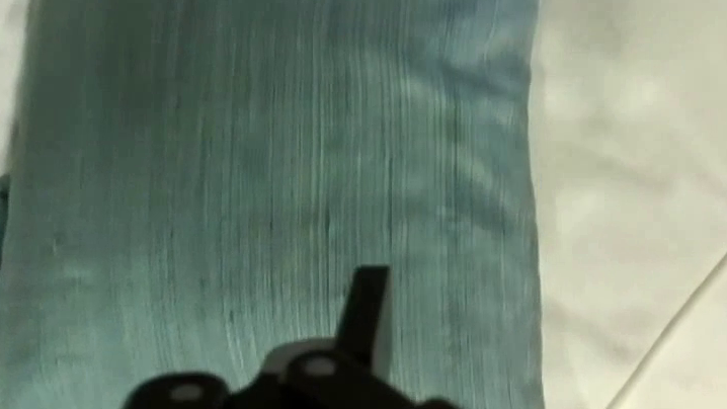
Q1. the depth at point (445, 77)? No need to be exact. Use a full sentence.
A1. Along the camera's viewing axis, point (445, 77) is 0.38 m out.

Q2. At what distance from the camera does point (239, 376) appear? No need to be exact. Use a full sentence.
A2. From where the picture was taken, point (239, 376) is about 0.38 m away.

Q3. What depth does the camera see point (489, 343) at? No need to be exact. Use a full sentence.
A3. In this image, the depth of point (489, 343) is roughly 0.37 m.

Q4. Which would the camera see as farther away: point (643, 401) or point (450, 305)? Use a full sentence.
A4. Of point (643, 401) and point (450, 305), the one farther from the camera is point (643, 401).

Q5. Calculate the distance from point (223, 372) to point (445, 77). No need to be exact. Use a full sentence.
A5. Point (445, 77) lies at a distance from point (223, 372) of about 0.19 m.

Q6. Compute the depth of point (521, 140) in camera coordinates. No need to be exact. Use a full sentence.
A6. In camera coordinates, point (521, 140) has a depth of 0.38 m.

Q7. Does point (223, 372) lie beyond 0.2 m of the camera? Write 1 for yes and 0 for no.
A7. 1

